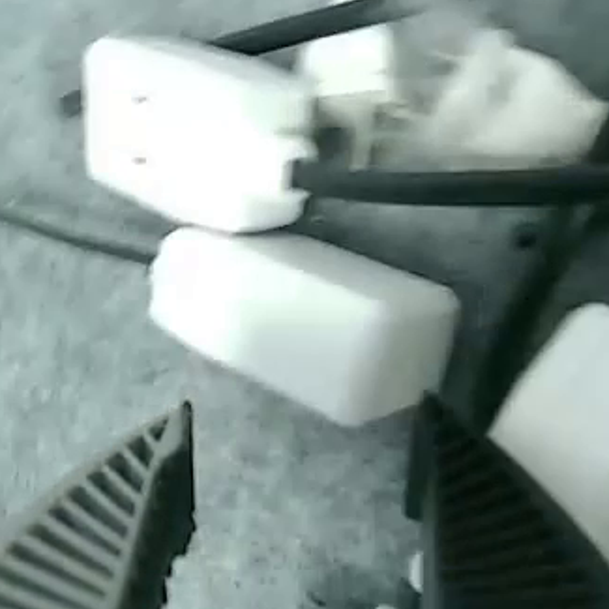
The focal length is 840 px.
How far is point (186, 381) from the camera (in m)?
0.181
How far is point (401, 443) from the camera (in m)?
0.152
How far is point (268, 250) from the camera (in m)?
0.149
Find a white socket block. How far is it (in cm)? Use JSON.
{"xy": [340, 332], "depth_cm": 13.2}
